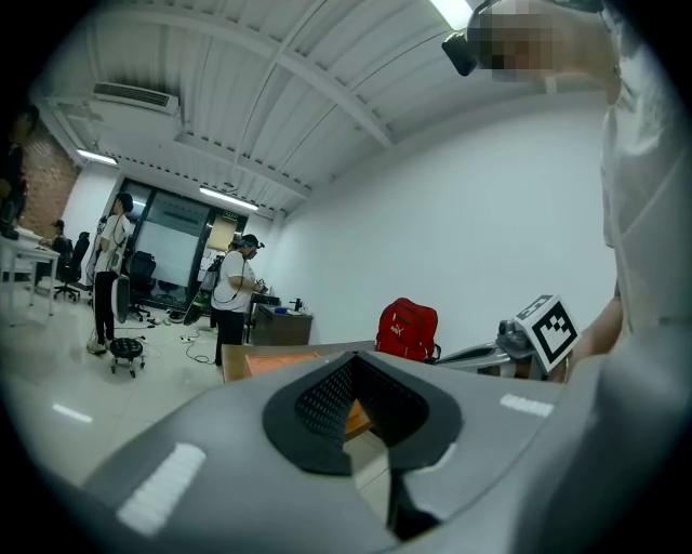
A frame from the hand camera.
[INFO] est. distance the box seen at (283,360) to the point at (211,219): 4.04 m
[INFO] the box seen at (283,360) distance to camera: 0.45 m
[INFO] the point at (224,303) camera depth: 1.30 m
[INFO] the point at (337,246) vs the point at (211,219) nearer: the point at (337,246)
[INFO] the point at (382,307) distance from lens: 1.21 m
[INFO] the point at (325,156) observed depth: 1.95 m
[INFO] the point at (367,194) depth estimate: 1.60 m
